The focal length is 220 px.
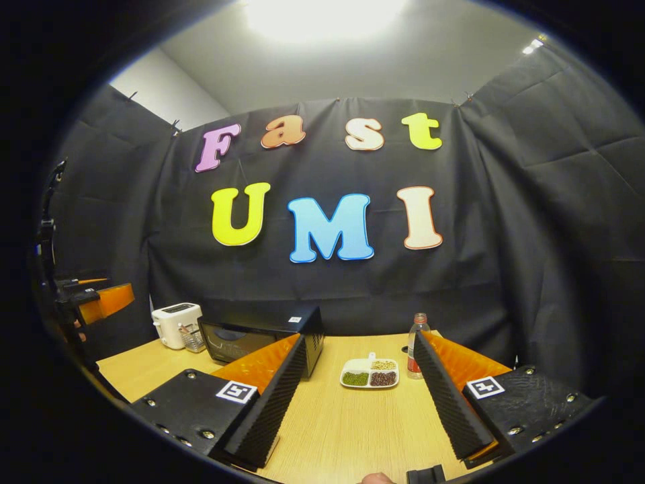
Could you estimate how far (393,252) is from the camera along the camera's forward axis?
2.559ft

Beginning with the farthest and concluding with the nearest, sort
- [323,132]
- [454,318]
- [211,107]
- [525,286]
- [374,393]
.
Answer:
[211,107] > [323,132] > [454,318] > [525,286] > [374,393]

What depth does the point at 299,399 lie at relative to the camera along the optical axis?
0.375m

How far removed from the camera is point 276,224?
896 mm

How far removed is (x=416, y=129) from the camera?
2.821 ft

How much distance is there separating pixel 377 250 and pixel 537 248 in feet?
2.033

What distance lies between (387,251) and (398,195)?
10.26 inches

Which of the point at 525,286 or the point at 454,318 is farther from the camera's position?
the point at 454,318

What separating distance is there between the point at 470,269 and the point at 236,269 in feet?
3.235

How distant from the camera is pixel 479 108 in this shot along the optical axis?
2.252 ft

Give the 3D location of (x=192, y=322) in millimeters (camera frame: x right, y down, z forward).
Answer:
(-527, 344, 682)

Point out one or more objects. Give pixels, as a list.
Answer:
- bottle (412, 365)
- table (361, 430)

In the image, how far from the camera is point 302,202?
88.4cm

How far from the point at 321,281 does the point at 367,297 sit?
18.8cm

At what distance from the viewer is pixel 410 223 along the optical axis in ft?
2.563

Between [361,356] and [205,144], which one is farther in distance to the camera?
[205,144]

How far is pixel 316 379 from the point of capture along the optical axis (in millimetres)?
468

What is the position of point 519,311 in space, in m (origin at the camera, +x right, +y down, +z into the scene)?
(0.698, 0.289, 0.493)
